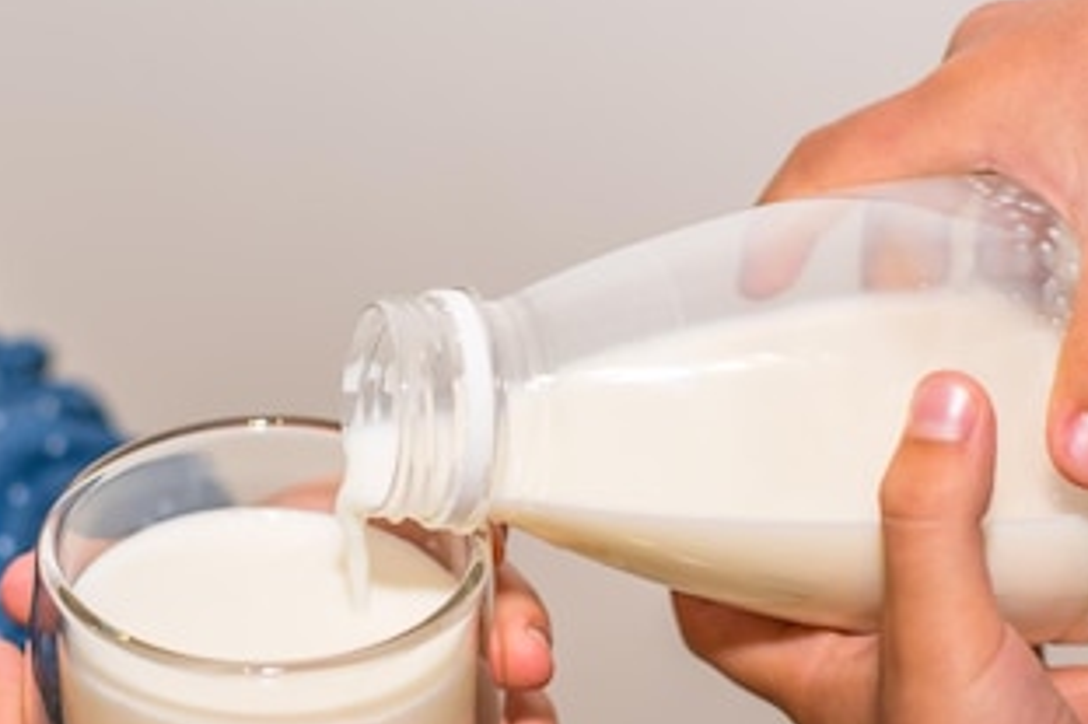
i need the depth for the glass of milk near (x=246, y=641)
Tell me briefly.
Estimated at 0.588 m.

I'm wondering how far point (x=1054, y=106) is from the glass of milk near (x=246, y=641). Tell me briefly.
About 0.166 m, straight-line.

At what distance from the camera does point (x=1054, y=106) appear? Tell me briefly.
Point (x=1054, y=106) sits about 0.612 m away.

So is point (x=1047, y=92) further from the camera than 0.39 m, would you say? Reply YES or NO.
YES

